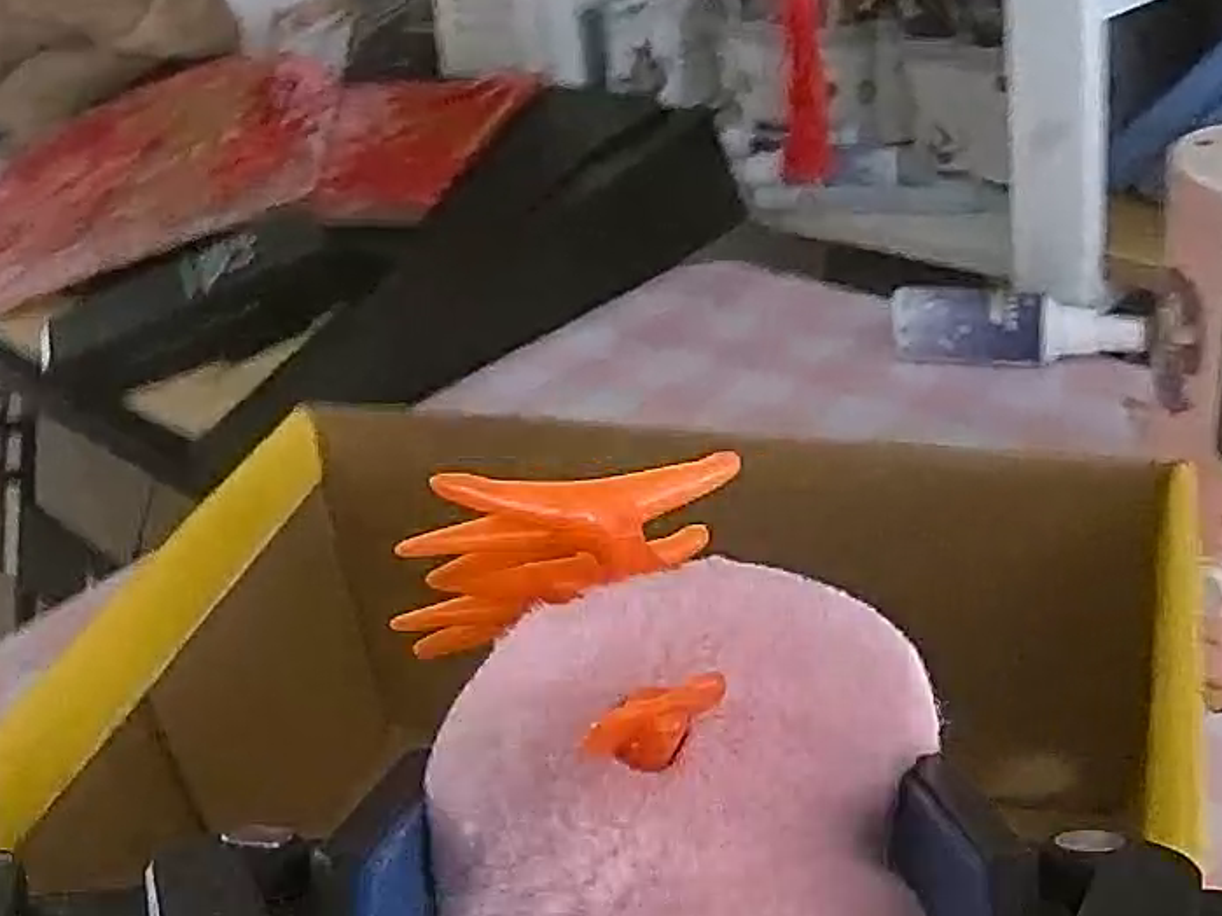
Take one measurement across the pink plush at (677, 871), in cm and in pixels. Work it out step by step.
Physical size ≈ 4.1 cm
Edge pixels: (440, 904), (886, 842)
Size in pixels = √((886 − 440)² + (904 − 842)²) = 450 px
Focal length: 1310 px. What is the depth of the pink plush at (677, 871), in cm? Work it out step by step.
Distance from the camera = focal length × physical size ÷ size in pixels = 1310 × 4.1 ÷ 450 = 11.9 cm
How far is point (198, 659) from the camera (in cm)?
30.8
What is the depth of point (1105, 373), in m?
0.554
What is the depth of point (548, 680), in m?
0.120
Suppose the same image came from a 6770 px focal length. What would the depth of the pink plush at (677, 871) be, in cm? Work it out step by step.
Distance from the camera = focal length × physical size ÷ size in pixels = 6770 × 4.1 ÷ 450 = 61.7 cm
